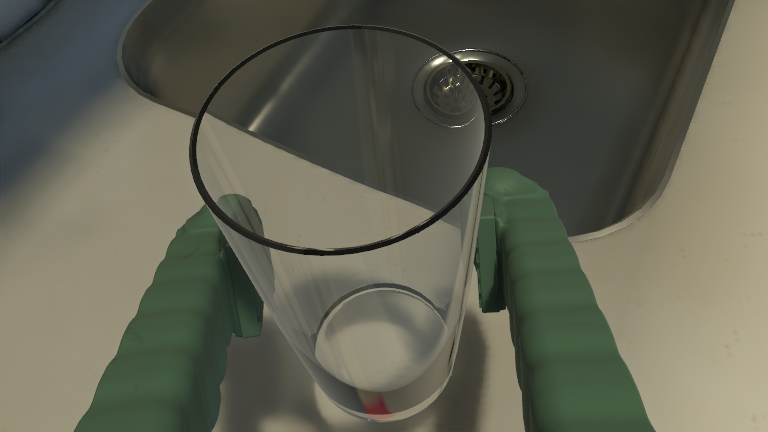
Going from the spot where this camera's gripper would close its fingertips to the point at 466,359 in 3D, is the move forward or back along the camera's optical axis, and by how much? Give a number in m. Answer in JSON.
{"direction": "forward", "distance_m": 0.101}

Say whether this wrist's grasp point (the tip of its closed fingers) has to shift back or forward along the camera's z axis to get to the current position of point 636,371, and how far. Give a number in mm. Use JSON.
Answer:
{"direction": "forward", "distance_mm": 91}

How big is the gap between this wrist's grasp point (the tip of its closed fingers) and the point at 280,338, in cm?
13.8

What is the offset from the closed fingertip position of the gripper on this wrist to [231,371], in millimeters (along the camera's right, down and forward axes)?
(-74, 73, 107)

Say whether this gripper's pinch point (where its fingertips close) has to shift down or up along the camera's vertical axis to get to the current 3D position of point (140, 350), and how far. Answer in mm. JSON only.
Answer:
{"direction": "down", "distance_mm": 21}

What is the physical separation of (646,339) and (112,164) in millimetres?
344

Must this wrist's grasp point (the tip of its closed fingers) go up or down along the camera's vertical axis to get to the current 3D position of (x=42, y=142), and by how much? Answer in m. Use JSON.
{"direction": "up", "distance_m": 0.059}

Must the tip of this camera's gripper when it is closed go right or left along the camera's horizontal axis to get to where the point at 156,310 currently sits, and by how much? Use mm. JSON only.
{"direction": "left", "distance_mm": 50}

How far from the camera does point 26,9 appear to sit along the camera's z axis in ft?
1.70

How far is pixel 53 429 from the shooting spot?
1.084 ft

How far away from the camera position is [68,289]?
14.85 inches

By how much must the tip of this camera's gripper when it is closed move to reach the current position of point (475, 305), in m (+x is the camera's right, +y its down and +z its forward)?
(0.056, 0.040, 0.118)

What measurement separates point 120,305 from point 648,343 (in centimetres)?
28.8

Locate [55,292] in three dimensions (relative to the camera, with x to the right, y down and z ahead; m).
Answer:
(-0.191, 0.045, 0.377)

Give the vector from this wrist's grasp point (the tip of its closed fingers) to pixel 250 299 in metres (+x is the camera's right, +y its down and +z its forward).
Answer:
(-0.035, 0.017, -0.032)

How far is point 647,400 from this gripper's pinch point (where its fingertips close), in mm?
178

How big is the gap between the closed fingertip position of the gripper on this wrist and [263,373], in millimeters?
140

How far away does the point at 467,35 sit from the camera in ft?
2.35

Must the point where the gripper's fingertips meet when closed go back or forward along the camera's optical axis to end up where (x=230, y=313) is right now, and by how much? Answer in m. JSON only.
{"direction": "back", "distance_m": 0.036}

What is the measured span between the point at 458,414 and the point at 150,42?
15.53 inches
